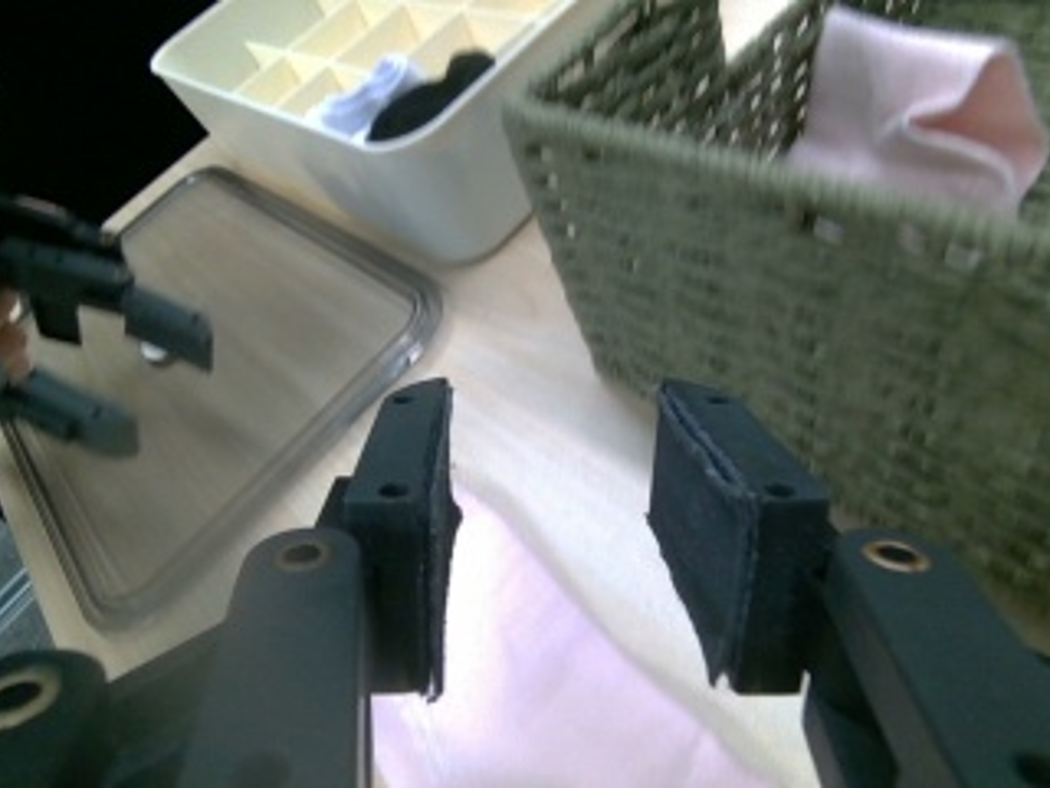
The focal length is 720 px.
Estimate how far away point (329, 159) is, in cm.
32.9
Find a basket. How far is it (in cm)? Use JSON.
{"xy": [949, 343], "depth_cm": 13.6}
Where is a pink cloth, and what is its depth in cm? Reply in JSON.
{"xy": [923, 126], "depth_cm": 21.4}
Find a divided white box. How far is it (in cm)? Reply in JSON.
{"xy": [267, 57], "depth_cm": 48.6}
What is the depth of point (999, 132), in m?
0.21
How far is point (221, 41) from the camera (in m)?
0.47
